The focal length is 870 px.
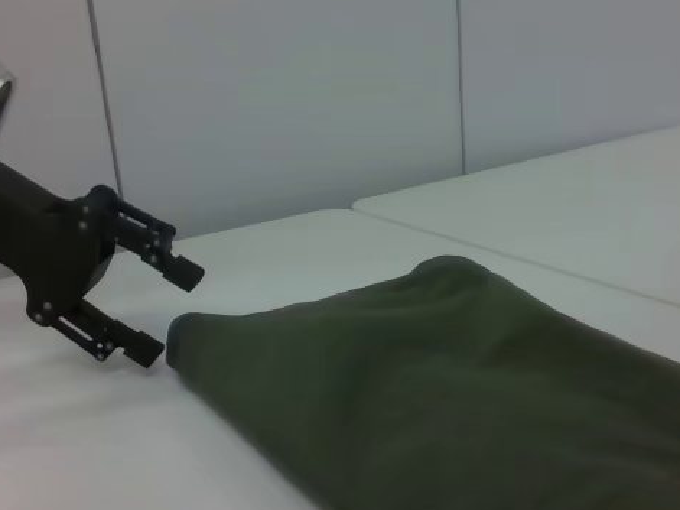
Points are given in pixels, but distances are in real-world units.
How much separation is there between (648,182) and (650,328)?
40.2cm

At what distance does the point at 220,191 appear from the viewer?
35.74 inches

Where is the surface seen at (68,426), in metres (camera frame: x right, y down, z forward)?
(-0.143, 0.091, 0.468)

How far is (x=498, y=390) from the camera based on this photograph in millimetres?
458

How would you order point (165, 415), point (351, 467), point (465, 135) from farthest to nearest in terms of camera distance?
point (465, 135), point (165, 415), point (351, 467)

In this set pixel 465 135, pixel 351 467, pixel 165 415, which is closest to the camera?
pixel 351 467

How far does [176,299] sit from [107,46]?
0.991ft

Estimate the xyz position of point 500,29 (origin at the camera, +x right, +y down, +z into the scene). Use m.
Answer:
(0.187, -0.264, 1.019)

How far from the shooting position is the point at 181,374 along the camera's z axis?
52.0cm

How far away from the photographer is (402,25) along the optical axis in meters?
0.959

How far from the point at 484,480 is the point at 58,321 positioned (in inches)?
10.99

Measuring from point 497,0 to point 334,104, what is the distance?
0.782 ft

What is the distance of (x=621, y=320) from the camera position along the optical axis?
54.0cm

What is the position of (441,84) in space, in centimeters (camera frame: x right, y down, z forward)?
(11.6, -19.6, 99.9)

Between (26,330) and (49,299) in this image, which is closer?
(49,299)

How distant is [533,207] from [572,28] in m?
0.340

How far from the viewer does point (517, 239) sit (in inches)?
28.97

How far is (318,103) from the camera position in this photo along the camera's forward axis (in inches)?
36.83

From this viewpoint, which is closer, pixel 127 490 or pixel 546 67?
pixel 127 490

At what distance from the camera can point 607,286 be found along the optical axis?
0.601 metres

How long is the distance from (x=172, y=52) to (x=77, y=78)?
0.311 ft

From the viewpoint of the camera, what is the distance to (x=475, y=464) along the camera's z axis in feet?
1.275
